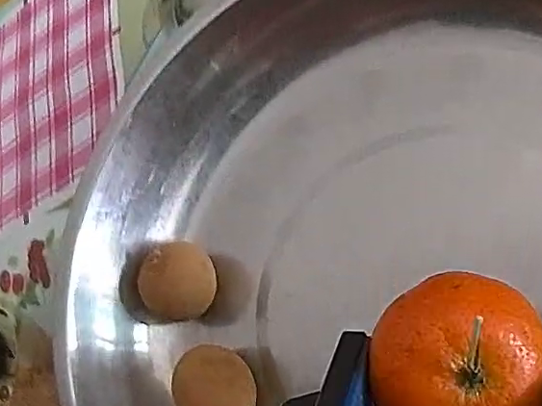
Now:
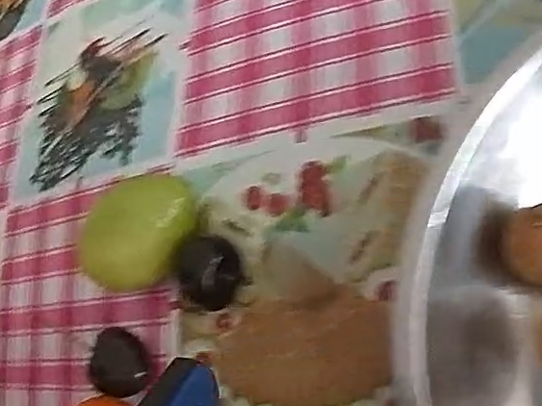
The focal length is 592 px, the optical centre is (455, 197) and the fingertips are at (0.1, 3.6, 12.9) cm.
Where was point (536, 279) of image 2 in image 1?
[168, 319]
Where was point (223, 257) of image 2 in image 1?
out of view
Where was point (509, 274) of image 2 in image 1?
[152, 317]
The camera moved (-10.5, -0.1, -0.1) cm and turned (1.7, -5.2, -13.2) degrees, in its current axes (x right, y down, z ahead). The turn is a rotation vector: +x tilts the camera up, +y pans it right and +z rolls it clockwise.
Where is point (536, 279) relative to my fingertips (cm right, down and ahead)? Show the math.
Same point in image 1: (168, 319)
Lens distortion: too large to triangulate
Depth ≈ 17.7 cm
Right of the camera = (x - centre x) · depth / focal length = (536 - 455) · 17.7 / 592 = 2.4 cm
Down from the camera = (y - centre y) · depth / focal length = (279 - 197) · 17.7 / 592 = 2.5 cm
Offset = (right, down, depth) - fingertips = (2.4, 2.5, 17.7) - (0.1, 3.6, 12.9) = (2.3, -1.1, 4.8) cm
Between the fingers? no
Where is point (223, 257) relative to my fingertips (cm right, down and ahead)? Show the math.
Same point in image 1: out of view, so can't triangulate
Depth ≈ 19.8 cm
Right of the camera ≈ -8.2 cm
Down from the camera ≈ 2.1 cm
Offset = (right, down, depth) - fingertips = (-8.2, 2.1, 19.8) - (0.1, 3.6, 12.9) = (-8.3, -1.5, 6.9) cm
Between the fingers? no
